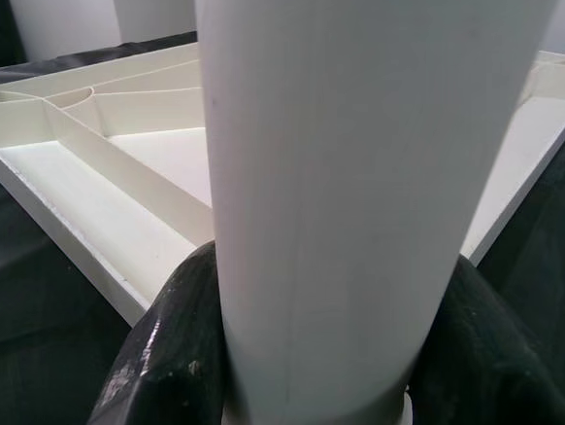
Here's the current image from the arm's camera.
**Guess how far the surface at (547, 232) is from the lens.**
Roughly 17.5 cm.

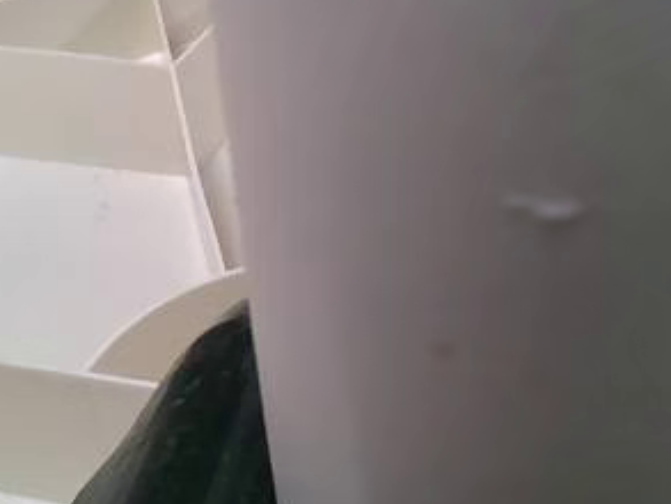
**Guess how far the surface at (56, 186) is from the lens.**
Roughly 25.6 cm.

